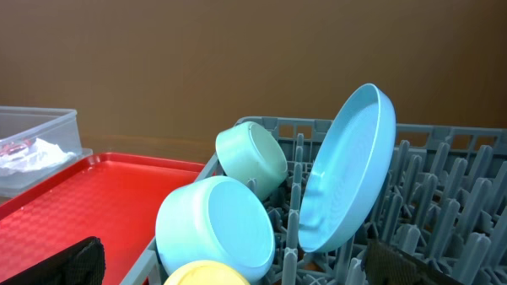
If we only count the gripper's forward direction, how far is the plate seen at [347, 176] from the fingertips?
0.212 metres more.

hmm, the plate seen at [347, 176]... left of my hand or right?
I'd say right.

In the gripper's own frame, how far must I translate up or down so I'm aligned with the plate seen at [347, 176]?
The gripper should go 0.091 metres down.

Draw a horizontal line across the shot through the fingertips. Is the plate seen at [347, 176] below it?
No.

